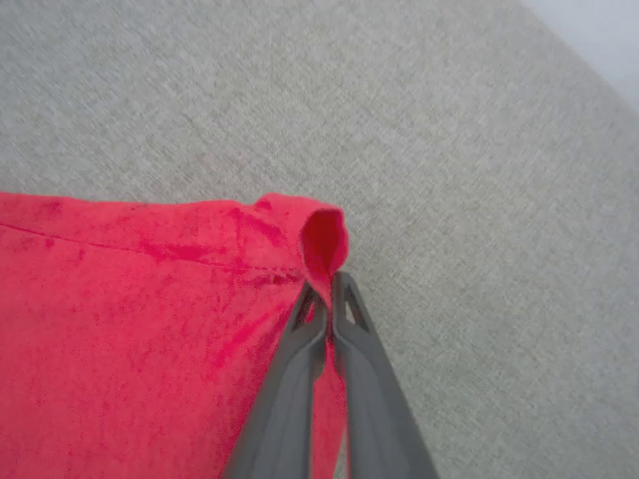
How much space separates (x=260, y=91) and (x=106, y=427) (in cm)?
15.0

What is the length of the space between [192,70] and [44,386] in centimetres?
14.2

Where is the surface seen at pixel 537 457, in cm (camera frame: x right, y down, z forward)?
(10.3, 10.3, 14.7)

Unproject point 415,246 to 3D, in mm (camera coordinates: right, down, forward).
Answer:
(45, 3, 153)

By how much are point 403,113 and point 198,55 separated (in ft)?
0.336

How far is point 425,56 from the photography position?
0.173 m

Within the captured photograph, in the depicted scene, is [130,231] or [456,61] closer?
[130,231]

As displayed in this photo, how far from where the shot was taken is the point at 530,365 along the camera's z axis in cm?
15.2

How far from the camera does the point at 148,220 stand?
0.132m

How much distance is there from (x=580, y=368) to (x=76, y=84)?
0.274 meters

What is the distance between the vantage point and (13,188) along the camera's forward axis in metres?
0.135

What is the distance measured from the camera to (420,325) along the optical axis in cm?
14.8

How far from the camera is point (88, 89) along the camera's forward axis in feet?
0.475

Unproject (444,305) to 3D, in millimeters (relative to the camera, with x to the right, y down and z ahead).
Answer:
(58, 31, 150)

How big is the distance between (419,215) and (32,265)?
161 millimetres

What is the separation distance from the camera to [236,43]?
0.157 metres

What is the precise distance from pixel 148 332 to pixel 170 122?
90 millimetres

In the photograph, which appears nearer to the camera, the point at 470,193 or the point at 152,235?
the point at 152,235

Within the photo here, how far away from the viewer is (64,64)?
0.145 m

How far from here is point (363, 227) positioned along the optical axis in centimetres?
15.0
